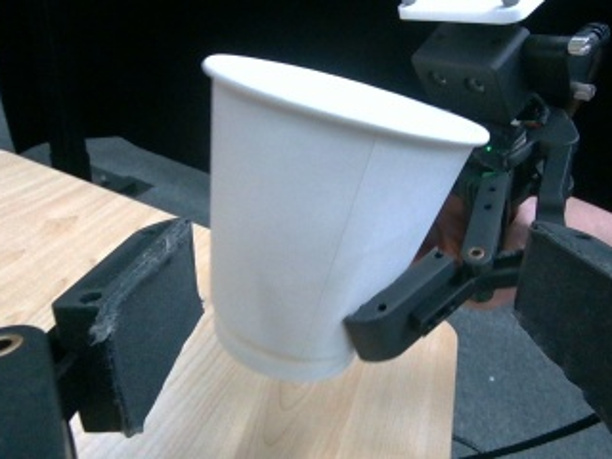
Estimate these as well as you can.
From the look of it, the cup at (x=316, y=218) is 10.8cm from the camera.
The vector from the cup at (x=316, y=218) to the point at (x=327, y=125) has a length of 2.5cm.
Comparing how far the point at (x=509, y=339) and the point at (x=299, y=35) are from the camera, the farther is the point at (x=509, y=339).
